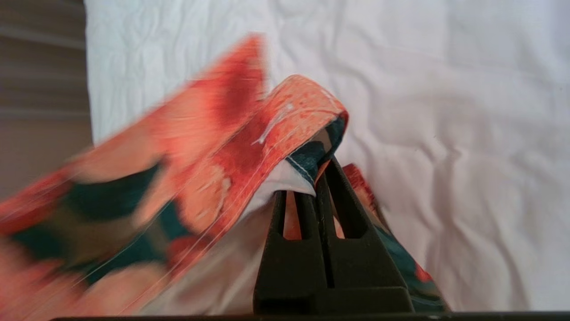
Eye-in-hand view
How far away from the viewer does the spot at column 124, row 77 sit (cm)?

57.9 cm

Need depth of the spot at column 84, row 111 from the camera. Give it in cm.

123.5 cm

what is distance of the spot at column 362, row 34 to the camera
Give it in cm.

28.2 cm

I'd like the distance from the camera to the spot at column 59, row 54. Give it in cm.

117.5 cm

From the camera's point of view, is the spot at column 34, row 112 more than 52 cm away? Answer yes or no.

yes

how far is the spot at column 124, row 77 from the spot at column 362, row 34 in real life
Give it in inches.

19.9 in

